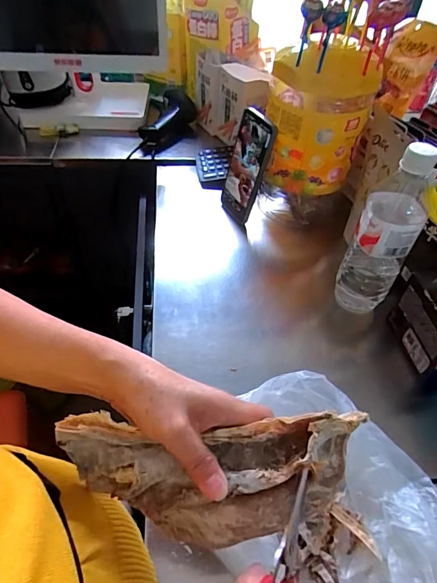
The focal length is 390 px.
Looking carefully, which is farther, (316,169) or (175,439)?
(316,169)

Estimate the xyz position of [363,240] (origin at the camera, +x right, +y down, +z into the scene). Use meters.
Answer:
(0.169, -0.059, 0.458)

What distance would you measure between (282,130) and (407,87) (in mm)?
293

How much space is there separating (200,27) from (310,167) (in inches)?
16.54

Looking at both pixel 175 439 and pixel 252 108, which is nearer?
pixel 175 439

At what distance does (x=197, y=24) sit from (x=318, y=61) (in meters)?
0.399

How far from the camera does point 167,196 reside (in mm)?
950

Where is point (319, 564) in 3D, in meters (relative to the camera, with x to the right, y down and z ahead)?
(0.086, 0.232, 0.334)

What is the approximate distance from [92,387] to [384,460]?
26.3 cm

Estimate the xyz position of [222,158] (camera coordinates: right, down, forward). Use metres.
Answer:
(0.007, -0.247, 0.730)

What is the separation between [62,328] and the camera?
0.299 meters

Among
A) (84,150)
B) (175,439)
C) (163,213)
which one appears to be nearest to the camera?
(175,439)

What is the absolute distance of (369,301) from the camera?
0.521 m

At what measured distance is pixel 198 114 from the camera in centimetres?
78.4

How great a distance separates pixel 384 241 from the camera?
0.440 metres

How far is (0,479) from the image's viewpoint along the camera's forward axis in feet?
0.758

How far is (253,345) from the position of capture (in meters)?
0.877

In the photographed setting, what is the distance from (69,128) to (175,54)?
10.86 inches

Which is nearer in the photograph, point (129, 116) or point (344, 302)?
point (344, 302)

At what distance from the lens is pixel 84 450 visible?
0.292 m

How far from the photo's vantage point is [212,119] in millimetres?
773

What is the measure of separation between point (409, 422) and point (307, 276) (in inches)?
13.34

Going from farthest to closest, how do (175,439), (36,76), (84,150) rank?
(84,150)
(36,76)
(175,439)
